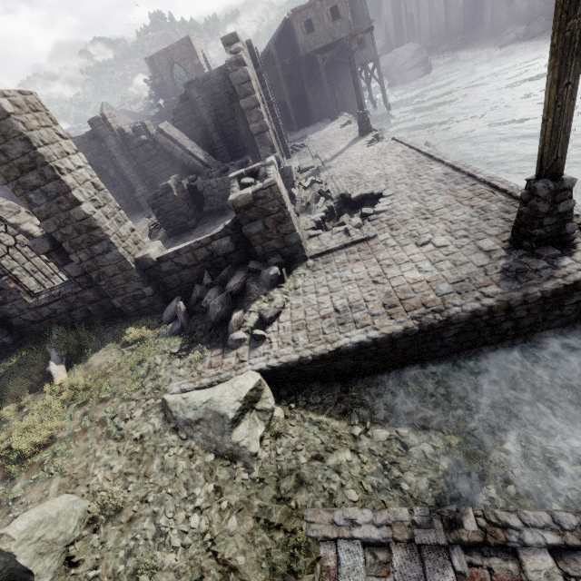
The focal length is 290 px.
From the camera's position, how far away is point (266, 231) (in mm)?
7773

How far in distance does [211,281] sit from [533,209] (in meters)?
7.26

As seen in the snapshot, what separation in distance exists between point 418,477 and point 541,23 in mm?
45029

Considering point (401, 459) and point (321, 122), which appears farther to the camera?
point (321, 122)

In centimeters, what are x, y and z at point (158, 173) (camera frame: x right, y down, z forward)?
(-933, -824, 2052)

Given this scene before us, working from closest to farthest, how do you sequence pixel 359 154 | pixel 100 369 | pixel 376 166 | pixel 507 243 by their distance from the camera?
pixel 507 243
pixel 100 369
pixel 376 166
pixel 359 154

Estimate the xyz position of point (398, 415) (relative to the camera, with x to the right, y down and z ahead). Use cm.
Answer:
(193, 222, 517)

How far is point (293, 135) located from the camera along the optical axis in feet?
89.4

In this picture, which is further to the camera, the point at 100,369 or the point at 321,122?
the point at 321,122

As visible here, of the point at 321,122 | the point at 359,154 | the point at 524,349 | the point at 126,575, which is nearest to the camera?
the point at 126,575

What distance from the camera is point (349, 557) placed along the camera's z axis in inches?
141

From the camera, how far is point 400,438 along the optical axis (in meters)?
4.84

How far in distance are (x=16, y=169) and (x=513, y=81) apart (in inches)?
1273

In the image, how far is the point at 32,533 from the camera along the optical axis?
3660mm

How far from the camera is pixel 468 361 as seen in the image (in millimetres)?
5727

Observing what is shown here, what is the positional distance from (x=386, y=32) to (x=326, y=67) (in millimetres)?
50132

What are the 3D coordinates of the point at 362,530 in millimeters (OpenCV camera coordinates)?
(921, 3064, 3707)

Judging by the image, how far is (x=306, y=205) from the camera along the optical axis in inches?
451

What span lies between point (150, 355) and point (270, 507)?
4.74 m

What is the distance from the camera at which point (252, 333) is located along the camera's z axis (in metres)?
6.51

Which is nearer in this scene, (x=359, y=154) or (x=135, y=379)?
(x=135, y=379)

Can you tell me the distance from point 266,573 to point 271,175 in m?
7.28

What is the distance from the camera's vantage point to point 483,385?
5.32 metres
